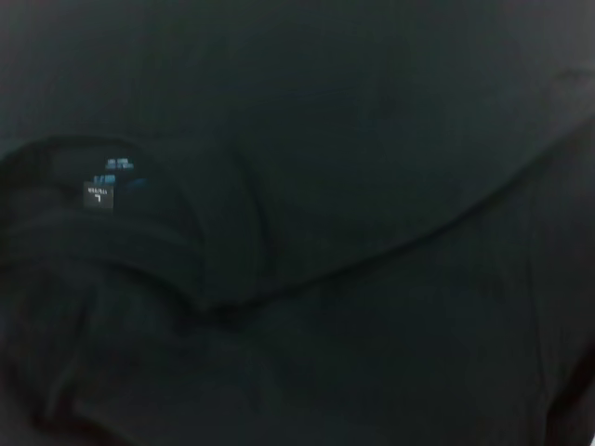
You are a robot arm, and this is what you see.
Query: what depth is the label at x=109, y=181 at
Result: It's roughly 34.3cm from the lens.
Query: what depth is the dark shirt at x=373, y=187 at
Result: It's roughly 28.3cm from the lens.
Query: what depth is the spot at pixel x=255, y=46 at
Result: It's roughly 35.7cm from the lens.
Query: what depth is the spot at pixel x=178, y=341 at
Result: It's roughly 27.6cm from the lens.
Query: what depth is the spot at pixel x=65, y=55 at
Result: It's roughly 41.8cm from the lens.
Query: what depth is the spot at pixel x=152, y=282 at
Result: It's roughly 29.8cm from the lens.
